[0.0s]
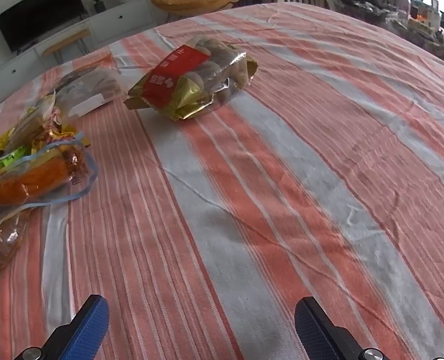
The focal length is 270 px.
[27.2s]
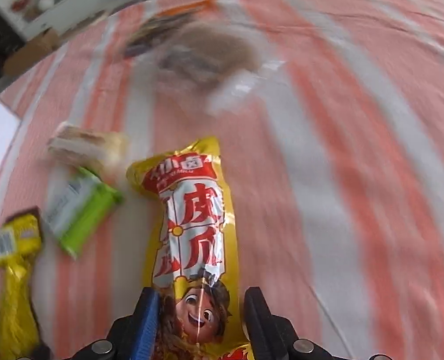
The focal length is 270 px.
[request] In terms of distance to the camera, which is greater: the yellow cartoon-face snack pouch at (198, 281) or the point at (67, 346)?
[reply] The point at (67, 346).
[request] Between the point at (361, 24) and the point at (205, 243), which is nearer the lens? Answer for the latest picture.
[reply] The point at (205, 243).
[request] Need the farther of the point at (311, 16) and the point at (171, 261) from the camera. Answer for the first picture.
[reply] The point at (311, 16).
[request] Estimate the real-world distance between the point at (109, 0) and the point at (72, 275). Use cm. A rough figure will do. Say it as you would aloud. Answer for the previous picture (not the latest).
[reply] Two hundred ninety-six centimetres.
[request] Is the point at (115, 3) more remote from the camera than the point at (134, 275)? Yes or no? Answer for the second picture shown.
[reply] Yes.
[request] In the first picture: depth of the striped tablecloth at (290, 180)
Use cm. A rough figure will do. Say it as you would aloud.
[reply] Eighteen centimetres.
